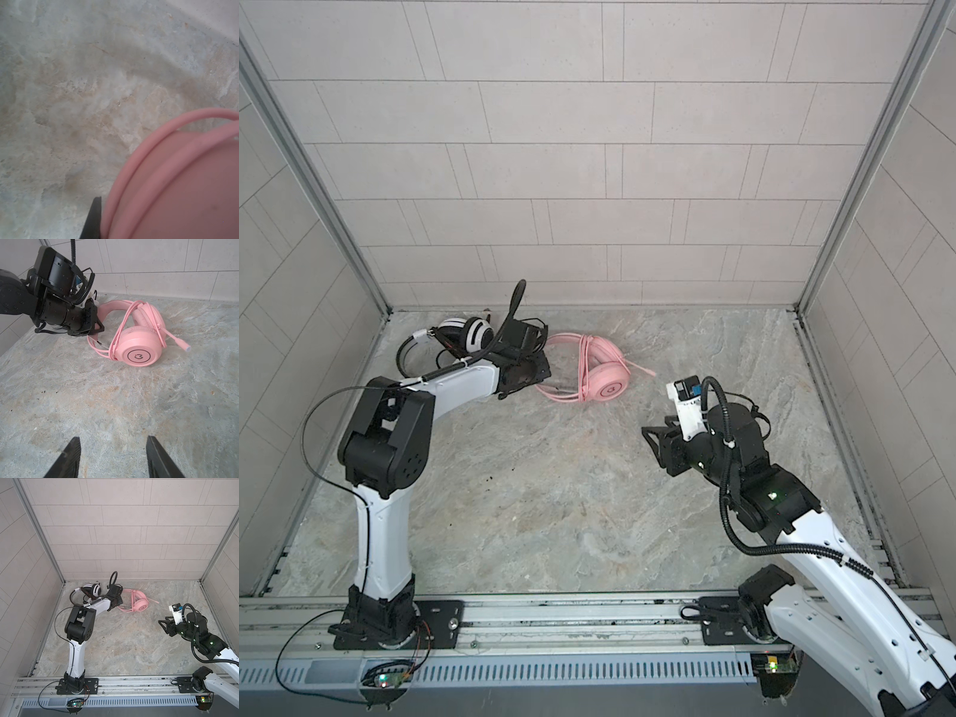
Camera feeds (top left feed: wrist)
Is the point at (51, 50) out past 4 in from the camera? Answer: yes
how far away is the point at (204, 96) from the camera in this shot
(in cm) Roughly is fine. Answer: 21
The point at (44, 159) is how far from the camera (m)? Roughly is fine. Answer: 0.12
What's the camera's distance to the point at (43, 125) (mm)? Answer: 120
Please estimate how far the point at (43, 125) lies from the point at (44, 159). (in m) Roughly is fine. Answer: 0.03
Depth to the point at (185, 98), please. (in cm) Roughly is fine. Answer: 20
